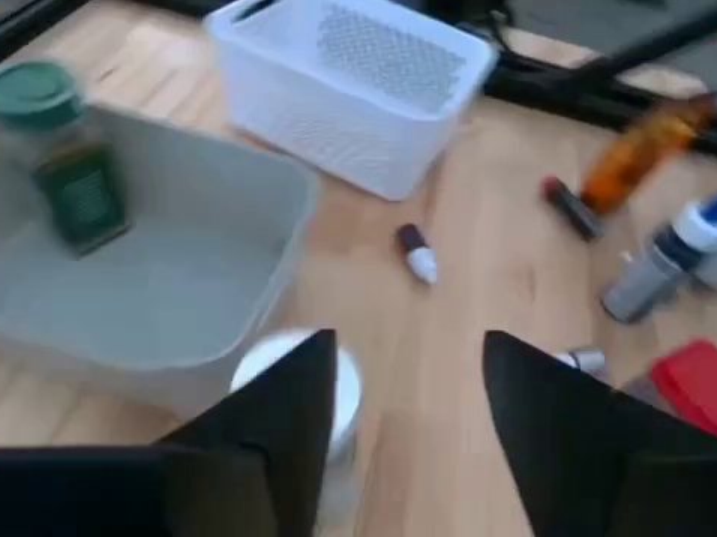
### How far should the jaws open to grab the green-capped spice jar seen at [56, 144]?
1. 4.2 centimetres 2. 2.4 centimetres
1. 4.2 centimetres

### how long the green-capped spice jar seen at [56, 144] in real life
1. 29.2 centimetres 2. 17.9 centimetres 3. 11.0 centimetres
3. 11.0 centimetres

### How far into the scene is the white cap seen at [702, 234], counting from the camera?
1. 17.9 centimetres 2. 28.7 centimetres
2. 28.7 centimetres

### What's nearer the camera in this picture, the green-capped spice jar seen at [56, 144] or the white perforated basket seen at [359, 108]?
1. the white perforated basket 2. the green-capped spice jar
2. the green-capped spice jar

